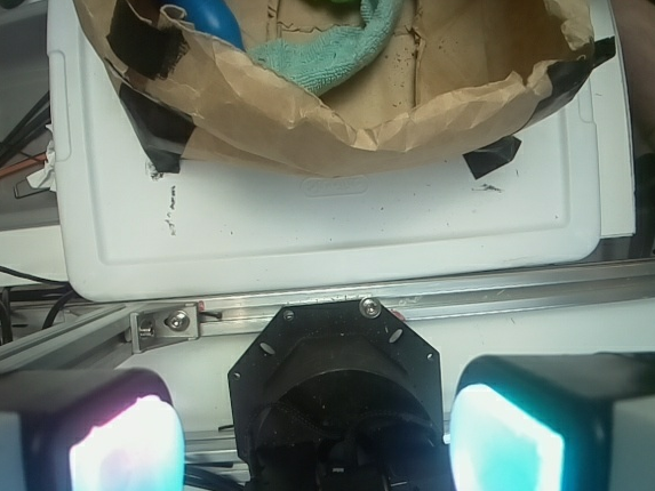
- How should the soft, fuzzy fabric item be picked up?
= It should be pinched by a raised fold and lifted slowly so that it does not drag against the sides of its container.
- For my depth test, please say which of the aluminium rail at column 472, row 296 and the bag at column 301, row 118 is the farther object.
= aluminium rail
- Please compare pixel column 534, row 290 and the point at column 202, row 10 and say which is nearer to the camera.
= point at column 202, row 10
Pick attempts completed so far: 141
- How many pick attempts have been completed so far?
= 141 pick attempts
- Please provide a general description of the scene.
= An open container with several items inside rests on a white plastic surface, held in place with dark tape. In front of it are metal rails and a black mounting plate. Two dark-edged gripper fingers with brightly glowing faces appear at the bottom of the view.
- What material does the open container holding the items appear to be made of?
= It appears to be made of brown paper.
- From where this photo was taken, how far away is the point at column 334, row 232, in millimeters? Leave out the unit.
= 280
